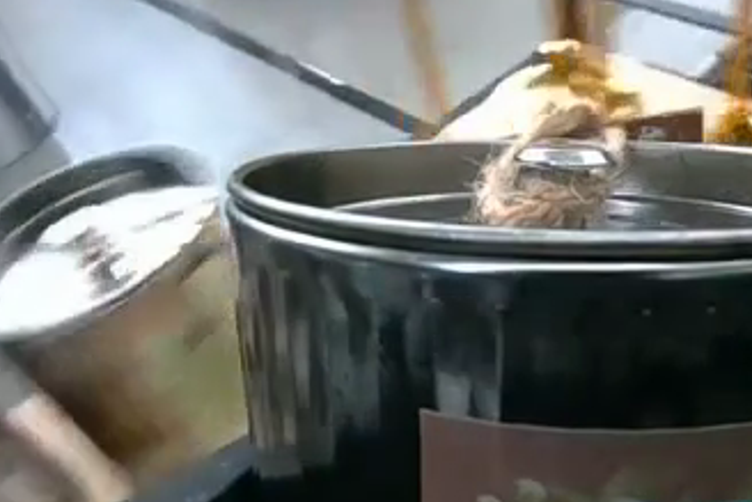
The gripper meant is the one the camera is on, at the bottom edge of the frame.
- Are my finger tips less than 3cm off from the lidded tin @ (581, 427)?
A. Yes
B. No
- B. No
